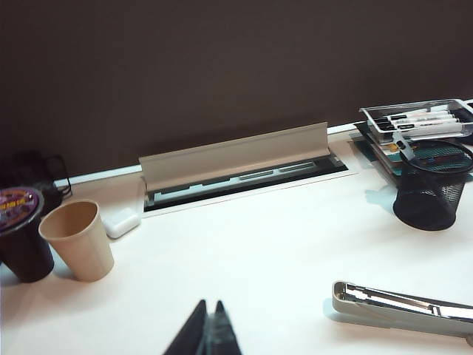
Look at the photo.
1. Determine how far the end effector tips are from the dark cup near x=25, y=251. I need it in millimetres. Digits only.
435
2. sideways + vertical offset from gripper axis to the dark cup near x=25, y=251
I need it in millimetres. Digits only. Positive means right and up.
[-272, -212]
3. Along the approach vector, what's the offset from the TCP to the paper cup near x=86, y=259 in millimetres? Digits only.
263
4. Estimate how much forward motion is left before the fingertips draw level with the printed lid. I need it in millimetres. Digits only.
301
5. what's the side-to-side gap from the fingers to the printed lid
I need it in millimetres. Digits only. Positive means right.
-284
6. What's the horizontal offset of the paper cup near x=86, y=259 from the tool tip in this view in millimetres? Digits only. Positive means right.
-195
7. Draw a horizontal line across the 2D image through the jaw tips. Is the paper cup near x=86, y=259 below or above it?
above
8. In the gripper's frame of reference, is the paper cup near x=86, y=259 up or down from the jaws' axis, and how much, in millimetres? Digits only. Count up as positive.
-222
